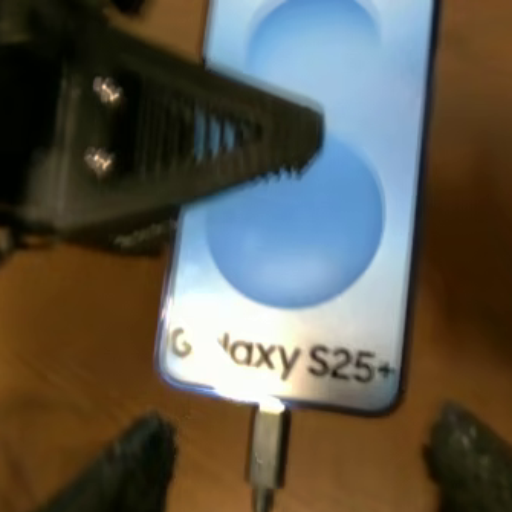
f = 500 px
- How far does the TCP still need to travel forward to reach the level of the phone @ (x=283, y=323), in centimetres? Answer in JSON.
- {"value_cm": 5}
